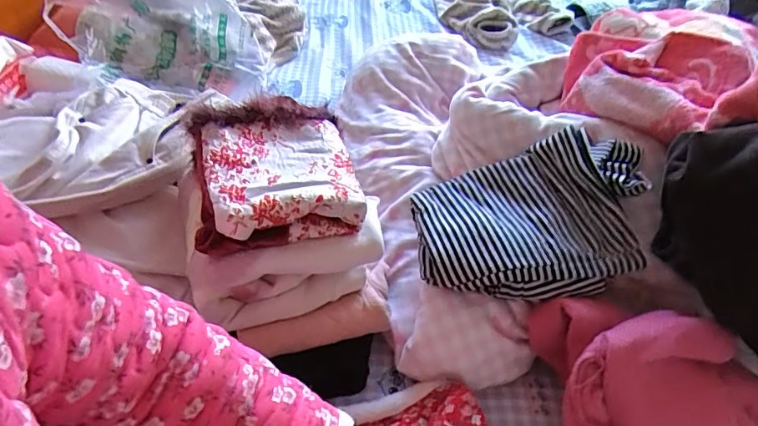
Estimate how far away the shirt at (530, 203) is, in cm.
65.4
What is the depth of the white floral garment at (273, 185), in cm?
60.4
